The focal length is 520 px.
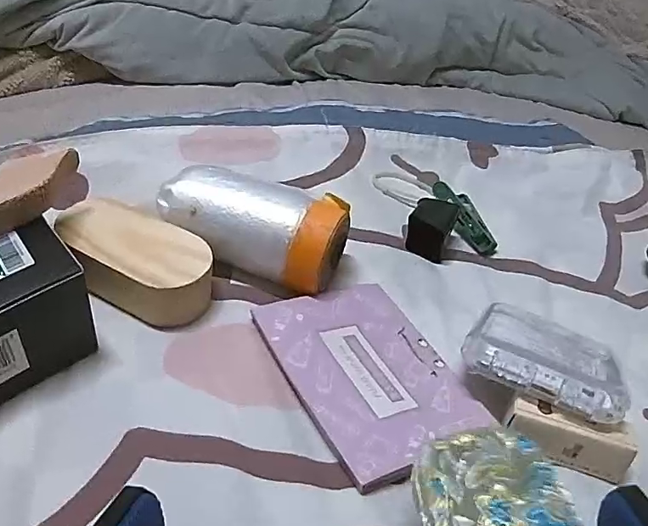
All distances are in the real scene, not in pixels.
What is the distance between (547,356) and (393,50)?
1.573ft

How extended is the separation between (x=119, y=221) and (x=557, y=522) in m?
0.216

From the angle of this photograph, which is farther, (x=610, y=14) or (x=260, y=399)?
(x=610, y=14)

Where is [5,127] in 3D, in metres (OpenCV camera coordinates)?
(-0.301, -0.138, 0.416)

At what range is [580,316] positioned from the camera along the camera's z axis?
255 mm

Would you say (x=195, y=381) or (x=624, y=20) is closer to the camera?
(x=195, y=381)

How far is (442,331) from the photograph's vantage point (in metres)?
0.235

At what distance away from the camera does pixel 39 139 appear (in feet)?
1.288

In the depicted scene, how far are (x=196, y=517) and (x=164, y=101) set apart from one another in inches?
16.91

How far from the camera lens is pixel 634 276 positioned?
0.292m

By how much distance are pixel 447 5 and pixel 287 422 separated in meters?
0.568

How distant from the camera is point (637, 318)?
0.844ft

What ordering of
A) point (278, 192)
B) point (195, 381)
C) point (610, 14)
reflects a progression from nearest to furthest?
1. point (195, 381)
2. point (278, 192)
3. point (610, 14)

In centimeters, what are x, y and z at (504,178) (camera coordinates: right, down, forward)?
(12.6, -6.3, 35.1)

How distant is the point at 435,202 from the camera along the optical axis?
0.941 feet

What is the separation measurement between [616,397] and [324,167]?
0.693 ft

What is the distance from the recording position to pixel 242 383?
0.194 metres

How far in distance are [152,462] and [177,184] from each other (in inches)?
5.14

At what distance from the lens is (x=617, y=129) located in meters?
0.606

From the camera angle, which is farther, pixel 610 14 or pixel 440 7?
pixel 610 14

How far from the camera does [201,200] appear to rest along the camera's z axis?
236mm

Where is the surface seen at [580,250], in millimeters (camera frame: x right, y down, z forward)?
(163, -12, 306)

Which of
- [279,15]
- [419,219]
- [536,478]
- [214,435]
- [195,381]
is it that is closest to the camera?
[536,478]
